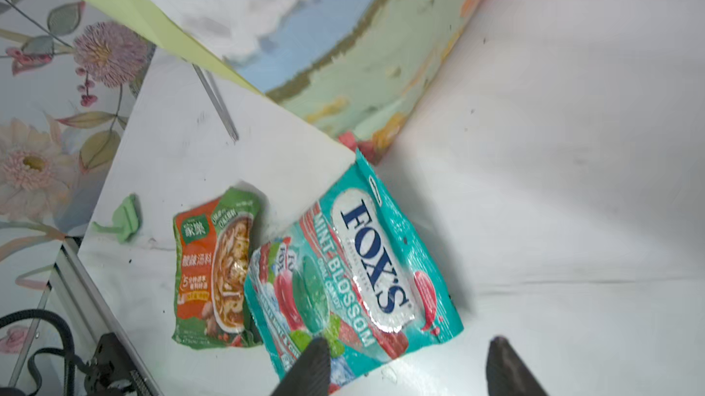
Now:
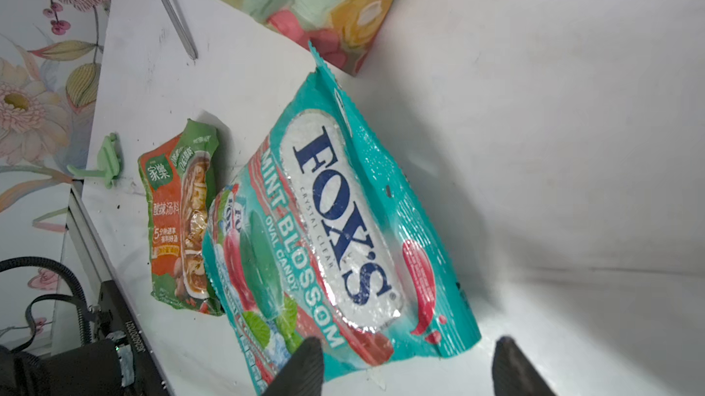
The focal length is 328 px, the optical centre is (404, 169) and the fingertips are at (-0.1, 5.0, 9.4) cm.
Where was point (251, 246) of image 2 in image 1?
[303, 281]
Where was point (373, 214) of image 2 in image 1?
[395, 255]
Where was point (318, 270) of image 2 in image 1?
[358, 293]
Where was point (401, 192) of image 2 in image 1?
[414, 240]
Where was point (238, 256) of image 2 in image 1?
[290, 289]
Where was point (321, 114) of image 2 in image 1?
[360, 191]
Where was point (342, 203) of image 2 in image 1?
[375, 248]
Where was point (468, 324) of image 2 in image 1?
[456, 320]
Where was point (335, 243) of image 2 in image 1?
[371, 274]
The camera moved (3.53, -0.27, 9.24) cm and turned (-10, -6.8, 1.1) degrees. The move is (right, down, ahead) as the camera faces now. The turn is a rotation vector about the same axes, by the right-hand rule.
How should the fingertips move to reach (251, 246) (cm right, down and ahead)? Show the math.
Match in image 1: (303, 281)
Lens distortion: small
Without the rotation = (303, 281) rotated by (10, 6.8, -1.1) degrees = (349, 219)
Disparity in x = 349 − 251 = 98 px
Pixels from centre = 349 − 404 = -55 px
Depth = (focal length × move right − pixels from centre × move ahead) ÷ disparity = (328 × 3.53 − (-55) × 9.24) ÷ 98 = (1157.84 − (-508.2)) ÷ 98 = 1666.04 ÷ 98 = 17.0 cm
Right of the camera ≈ -7.9 cm
Down from the camera ≈ 3.8 cm
From the fingertips = (right, down, depth) − fingertips = (-7.9, 3.8, 17.0) − (-0.1, 5.0, 9.4) = (-7.8, -1.2, 7.6) cm
If I closed now, would that point be between the fingertips? no
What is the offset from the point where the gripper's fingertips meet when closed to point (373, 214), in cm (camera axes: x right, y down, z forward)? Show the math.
Match in image 1: (395, 255)
Lens distortion: small
Without the rotation = (395, 255) rotated by (10, 6.8, -1.1) degrees = (435, 196)
Disparity in x = 435 − 373 = 62 px
Pixels from centre = 435 − 404 = 31 px
Depth = (focal length × move right − pixels from centre × move ahead) ÷ disparity = (328 × 3.53 − 31 × 9.24) ÷ 62 = (1157.84 − 286.44) ÷ 62 = 871.4 ÷ 62 = 14.1 cm
Right of the camera = (x − centre x) × depth ÷ focal length = (373 − 404) × 14.1 ÷ 328 = -1.3 cm
Down from the camera = (y − centre y) × depth ÷ focal length = (214 − 169) × 14.1 ÷ 328 = 1.9 cm
From the fingertips = (right, down, depth) − fingertips = (-1.3, 1.9, 14.1) − (-0.1, 5.0, 9.4) = (-1.2, -3.1, 4.7) cm
If I closed now, would that point be between the fingertips? no
